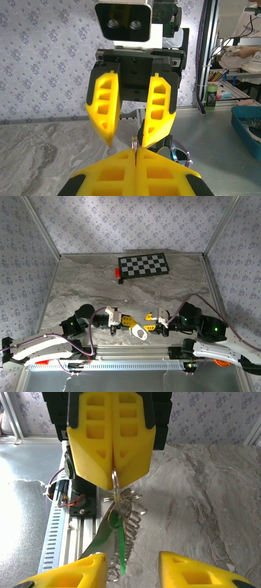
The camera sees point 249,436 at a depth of 87 centimetres.
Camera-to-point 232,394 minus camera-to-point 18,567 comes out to 34 centimetres.
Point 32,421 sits 69 centimetres from the camera.
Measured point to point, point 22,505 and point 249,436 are 98 centimetres apart.
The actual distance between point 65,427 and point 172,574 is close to 15 centimetres.
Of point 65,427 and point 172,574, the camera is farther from point 65,427.
